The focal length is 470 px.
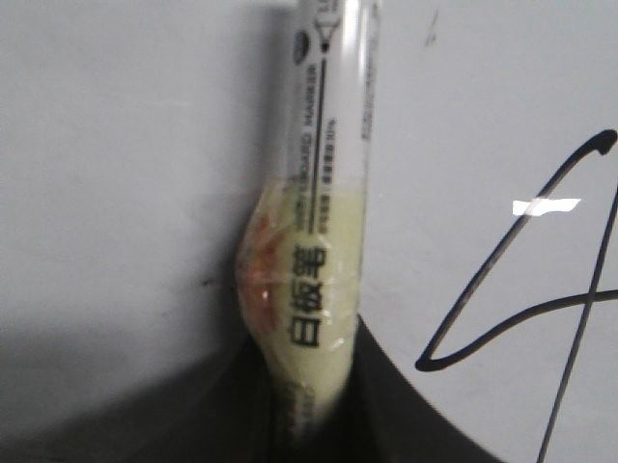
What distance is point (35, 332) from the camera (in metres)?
0.101

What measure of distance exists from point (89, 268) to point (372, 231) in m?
0.065

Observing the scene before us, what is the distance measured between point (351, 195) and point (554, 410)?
10.7cm

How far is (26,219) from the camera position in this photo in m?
0.097

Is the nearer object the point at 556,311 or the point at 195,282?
the point at 195,282

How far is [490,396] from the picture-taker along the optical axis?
5.40 inches

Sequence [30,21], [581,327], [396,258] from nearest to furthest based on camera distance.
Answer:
[30,21]
[396,258]
[581,327]

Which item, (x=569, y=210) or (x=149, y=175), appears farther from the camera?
(x=569, y=210)

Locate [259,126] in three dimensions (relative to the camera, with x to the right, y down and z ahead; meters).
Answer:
(-0.011, -0.019, 0.106)

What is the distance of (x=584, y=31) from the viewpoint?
12.5 centimetres

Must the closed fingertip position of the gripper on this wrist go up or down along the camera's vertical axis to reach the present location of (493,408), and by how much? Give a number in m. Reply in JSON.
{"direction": "down", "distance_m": 0.023}

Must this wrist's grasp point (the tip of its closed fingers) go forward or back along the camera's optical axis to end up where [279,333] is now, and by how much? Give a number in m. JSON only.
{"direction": "back", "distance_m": 0.029}

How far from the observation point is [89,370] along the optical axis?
4.16 inches

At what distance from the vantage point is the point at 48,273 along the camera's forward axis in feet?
0.328

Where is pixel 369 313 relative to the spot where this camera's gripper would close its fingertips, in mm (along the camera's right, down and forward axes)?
(16, -7, 6)

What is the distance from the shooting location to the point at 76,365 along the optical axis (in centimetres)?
10.5

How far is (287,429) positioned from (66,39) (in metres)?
0.086

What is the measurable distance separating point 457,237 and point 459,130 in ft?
0.091

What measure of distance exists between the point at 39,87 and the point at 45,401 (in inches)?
2.62

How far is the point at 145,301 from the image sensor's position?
10.6cm

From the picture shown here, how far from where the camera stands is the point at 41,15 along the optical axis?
0.092 meters

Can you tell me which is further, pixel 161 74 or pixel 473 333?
pixel 473 333

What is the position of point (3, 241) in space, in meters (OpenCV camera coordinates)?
(-0.062, 0.006, 0.097)

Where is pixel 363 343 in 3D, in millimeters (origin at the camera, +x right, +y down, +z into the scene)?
(11, 26, 96)

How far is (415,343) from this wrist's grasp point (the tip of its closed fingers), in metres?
0.031

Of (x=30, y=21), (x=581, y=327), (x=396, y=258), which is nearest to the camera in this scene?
(x=30, y=21)

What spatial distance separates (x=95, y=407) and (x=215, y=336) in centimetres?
3.0
